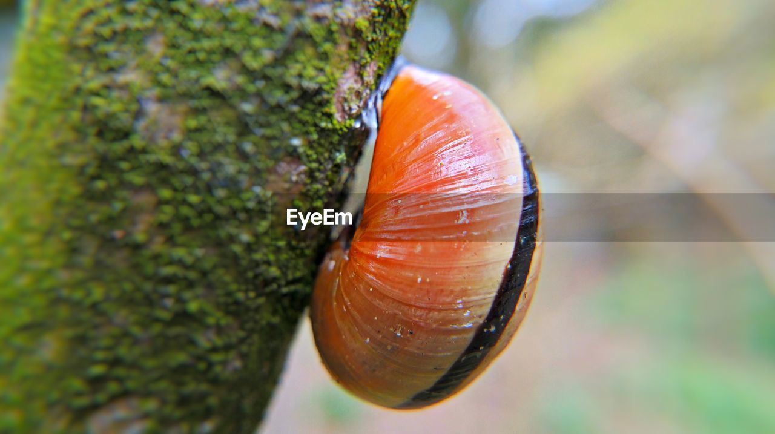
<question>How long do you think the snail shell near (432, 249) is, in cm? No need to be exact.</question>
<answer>Probably 2 cm.</answer>
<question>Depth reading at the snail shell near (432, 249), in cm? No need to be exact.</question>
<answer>Somewhere near 3 cm.</answer>
